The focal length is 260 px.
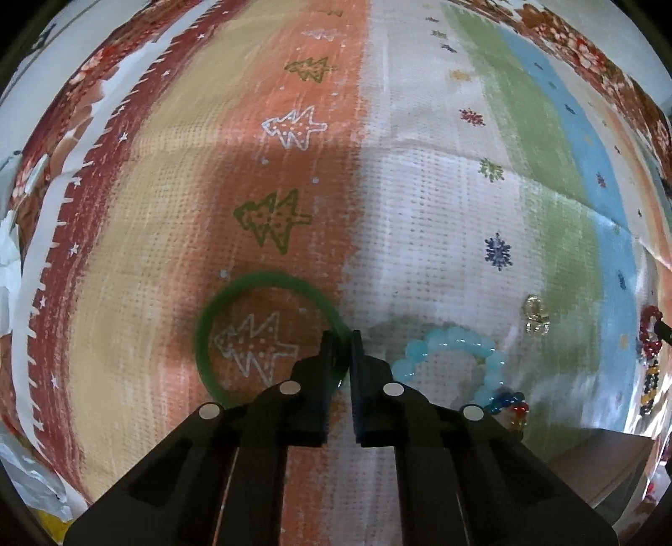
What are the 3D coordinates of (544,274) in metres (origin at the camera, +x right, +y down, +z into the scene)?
(0.141, -0.002, 0.138)

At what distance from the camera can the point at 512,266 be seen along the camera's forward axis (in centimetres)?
13.6

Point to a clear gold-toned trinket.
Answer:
[536, 315]

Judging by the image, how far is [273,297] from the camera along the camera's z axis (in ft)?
0.400

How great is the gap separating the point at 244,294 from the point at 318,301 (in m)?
0.037

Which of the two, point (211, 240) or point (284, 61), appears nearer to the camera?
point (211, 240)

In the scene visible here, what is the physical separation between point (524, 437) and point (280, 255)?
0.196 meters

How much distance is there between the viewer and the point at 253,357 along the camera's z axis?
0.115 metres

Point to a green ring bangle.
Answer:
(235,303)

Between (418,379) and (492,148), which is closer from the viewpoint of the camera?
(418,379)

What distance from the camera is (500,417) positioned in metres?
0.119

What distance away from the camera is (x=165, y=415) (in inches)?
4.04

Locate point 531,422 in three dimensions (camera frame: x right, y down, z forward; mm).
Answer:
(130, 99, 119)

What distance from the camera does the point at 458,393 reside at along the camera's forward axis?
11.9cm

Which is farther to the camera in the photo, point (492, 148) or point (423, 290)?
point (492, 148)

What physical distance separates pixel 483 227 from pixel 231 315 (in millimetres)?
151

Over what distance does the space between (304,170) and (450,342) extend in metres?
0.124

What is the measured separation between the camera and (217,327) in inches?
4.59

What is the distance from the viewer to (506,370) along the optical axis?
0.409 ft

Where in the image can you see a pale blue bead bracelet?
(454, 345)
